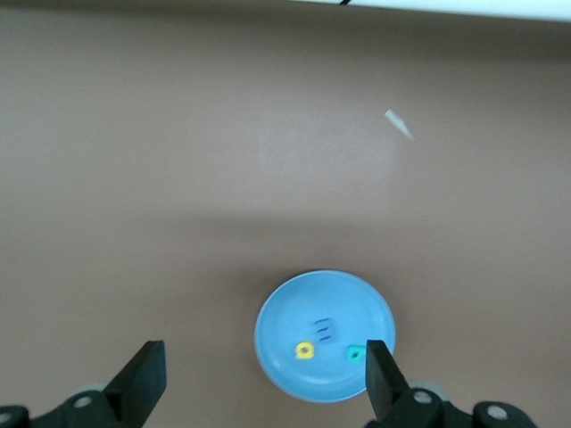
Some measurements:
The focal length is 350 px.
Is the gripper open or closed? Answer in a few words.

It is open.

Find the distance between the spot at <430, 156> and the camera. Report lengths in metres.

0.481

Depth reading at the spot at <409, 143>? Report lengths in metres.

0.479

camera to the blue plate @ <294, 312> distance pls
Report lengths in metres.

0.506

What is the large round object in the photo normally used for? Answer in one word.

Eating

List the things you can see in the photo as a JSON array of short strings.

["blue plate", "small yellow piece", "small green piece", "small blue piece", "white mark", "black gripper fingers"]

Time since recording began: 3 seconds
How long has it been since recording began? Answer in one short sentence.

It has been 3 seconds since recording began.

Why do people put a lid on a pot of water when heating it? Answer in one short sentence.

A lid keeps the heat in so the water boils sooner.

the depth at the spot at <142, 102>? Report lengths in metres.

0.481

